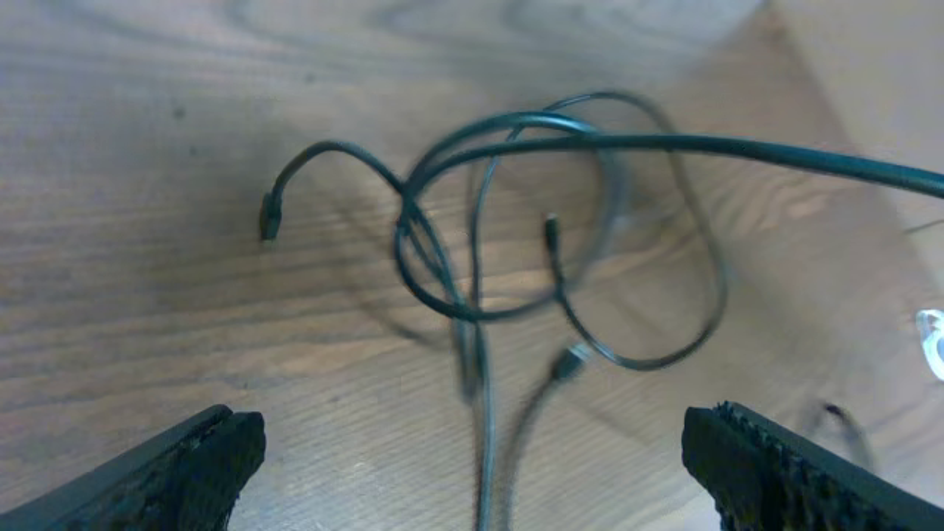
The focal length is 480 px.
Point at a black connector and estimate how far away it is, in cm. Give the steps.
Pixel: (270, 211)
Edge pixels: (270, 193), (270, 239)
Size in pixels = 239 − 193 = 46 px
True size ≈ 2.8 cm
Depth = focal length × true size ÷ size in pixels = 480 × 2.8 ÷ 46 = 29.2 cm
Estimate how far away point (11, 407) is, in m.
0.202
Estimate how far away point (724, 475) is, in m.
0.081
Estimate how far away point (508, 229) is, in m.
0.356
